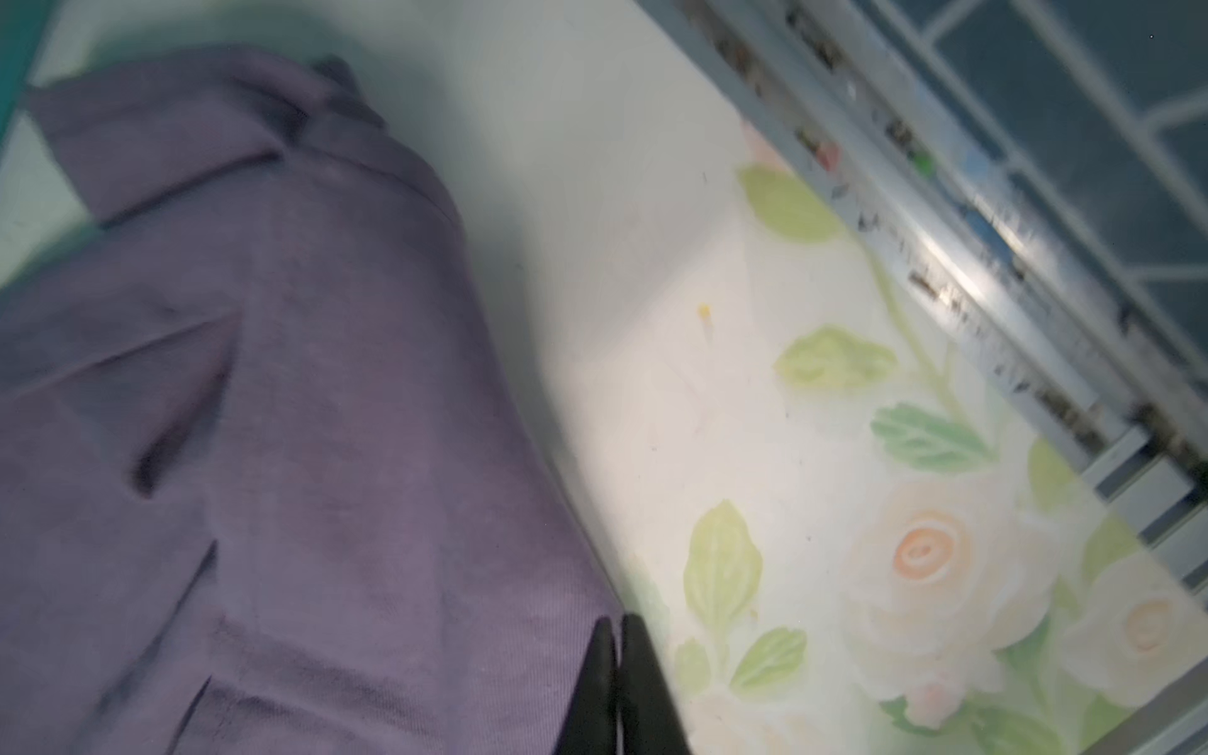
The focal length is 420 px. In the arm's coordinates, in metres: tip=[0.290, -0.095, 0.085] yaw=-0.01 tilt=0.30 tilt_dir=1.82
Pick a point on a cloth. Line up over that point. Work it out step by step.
Cloth: at (299, 564)
Spot straight below the gripper: (622, 488)
Offset right in the image ≈ -0.102 m
Offset up in the image ≈ -0.009 m
Image right, in the arm's axes = (cos(yaw), sin(yaw)) = (cos(-0.01), sin(-0.01)) = (1.000, -0.010)
Image up, in the arm's axes = (-sin(yaw), cos(yaw)) = (0.010, 1.000)
Move = offset right × image right + offset up × image up = -0.102 × (1.000, -0.010) + (-0.009) × (0.010, 1.000) = (-0.102, -0.008) m
Goal = tip + move = (0.290, -0.095) + (-0.102, -0.008) = (0.188, -0.103) m
Distance to move = √((-0.102)² + (-0.008)²) = 0.102 m
Lined up to begin with (within 0.02 m)? 0.102 ≥ 0.02, so no
